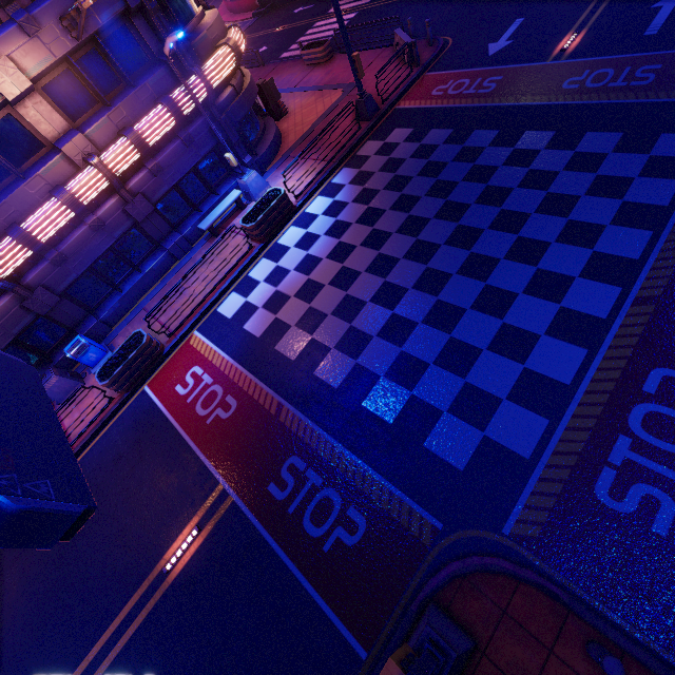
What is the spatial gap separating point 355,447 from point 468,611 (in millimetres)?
3574

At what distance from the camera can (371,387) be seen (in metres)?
8.76

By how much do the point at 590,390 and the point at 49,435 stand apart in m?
8.64

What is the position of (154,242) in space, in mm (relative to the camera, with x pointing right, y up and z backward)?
(-8167, 4260, -15062)

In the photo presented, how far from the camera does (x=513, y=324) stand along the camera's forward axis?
821 cm

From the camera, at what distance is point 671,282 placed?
7.36m

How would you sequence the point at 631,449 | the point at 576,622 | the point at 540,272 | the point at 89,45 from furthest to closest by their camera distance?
1. the point at 89,45
2. the point at 540,272
3. the point at 631,449
4. the point at 576,622

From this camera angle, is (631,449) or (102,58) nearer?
(631,449)

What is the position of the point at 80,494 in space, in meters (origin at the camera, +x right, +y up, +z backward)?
(-1.99, -1.21, -2.61)

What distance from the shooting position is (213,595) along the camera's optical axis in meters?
7.57

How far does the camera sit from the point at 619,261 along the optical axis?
8.03 metres

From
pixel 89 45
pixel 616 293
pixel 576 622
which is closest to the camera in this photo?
pixel 576 622

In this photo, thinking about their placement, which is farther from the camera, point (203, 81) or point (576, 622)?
point (203, 81)

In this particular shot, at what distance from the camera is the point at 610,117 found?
34.3ft

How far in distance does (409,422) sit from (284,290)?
656cm

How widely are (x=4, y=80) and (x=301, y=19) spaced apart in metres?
29.7

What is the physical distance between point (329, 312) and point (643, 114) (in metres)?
11.1

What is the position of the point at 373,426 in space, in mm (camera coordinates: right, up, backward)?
(884, -2164, -8195)

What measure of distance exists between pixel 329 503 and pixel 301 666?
2781 millimetres

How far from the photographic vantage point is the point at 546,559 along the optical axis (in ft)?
19.1

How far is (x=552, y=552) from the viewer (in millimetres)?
5840

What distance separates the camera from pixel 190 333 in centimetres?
1275

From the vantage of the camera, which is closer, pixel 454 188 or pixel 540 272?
pixel 540 272
